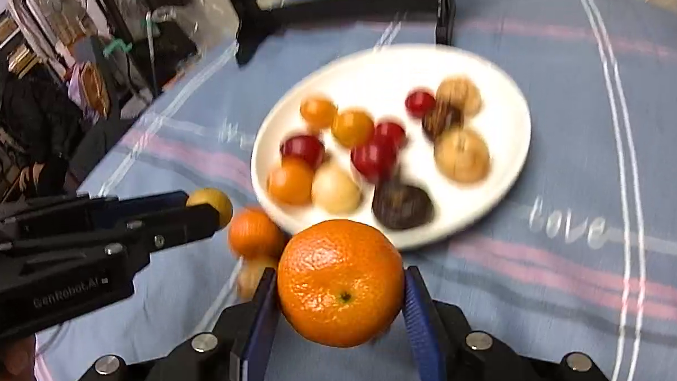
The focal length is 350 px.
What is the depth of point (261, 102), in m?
0.438
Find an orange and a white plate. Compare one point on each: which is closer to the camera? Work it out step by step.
Orange: at (340, 277), depth ≈ 10.3 cm
White plate: at (374, 81), depth ≈ 37.8 cm
Compare the depths: 10.3 < 37.8
Closer: orange
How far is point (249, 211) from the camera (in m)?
0.272
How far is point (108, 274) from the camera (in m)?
0.093
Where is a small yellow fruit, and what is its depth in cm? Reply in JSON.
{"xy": [215, 198], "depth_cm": 18.2}
